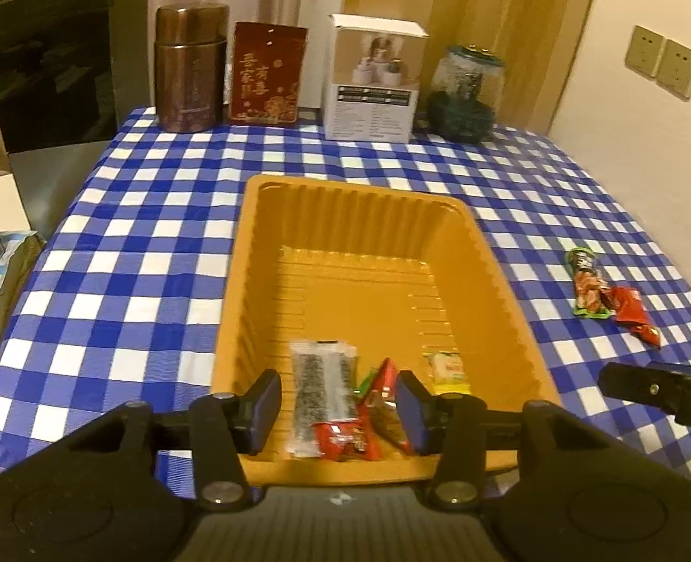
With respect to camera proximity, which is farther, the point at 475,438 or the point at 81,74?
the point at 81,74

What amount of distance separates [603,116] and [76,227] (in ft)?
2.943

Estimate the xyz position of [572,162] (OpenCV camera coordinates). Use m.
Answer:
(0.479, -0.250, 0.713)

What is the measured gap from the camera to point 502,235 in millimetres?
466

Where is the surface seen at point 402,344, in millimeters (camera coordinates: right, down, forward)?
(47, 53, 327)

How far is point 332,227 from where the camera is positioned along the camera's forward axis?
1.260ft

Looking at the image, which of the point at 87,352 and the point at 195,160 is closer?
the point at 87,352

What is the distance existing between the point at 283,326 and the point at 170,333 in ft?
0.305

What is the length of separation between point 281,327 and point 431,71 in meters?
0.589

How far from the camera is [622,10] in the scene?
0.495 meters

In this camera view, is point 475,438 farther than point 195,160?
No

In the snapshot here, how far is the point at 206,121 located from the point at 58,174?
0.465m

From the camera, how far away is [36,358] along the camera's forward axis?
0.245 meters

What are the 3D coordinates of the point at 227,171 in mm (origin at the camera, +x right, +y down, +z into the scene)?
(-151, -140, 479)

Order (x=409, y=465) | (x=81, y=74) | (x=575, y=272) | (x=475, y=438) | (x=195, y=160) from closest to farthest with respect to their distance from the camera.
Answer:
(x=475, y=438)
(x=409, y=465)
(x=575, y=272)
(x=195, y=160)
(x=81, y=74)

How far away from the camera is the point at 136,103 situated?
743 millimetres

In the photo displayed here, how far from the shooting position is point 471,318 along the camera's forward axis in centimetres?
32.6

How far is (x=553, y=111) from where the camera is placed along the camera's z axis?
75.9cm

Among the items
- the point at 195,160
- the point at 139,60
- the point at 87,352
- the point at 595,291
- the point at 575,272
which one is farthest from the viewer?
the point at 139,60

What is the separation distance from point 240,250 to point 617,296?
1.367ft

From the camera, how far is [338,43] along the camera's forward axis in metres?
0.486

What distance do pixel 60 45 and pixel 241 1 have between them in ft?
2.811

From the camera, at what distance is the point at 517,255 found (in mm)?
442
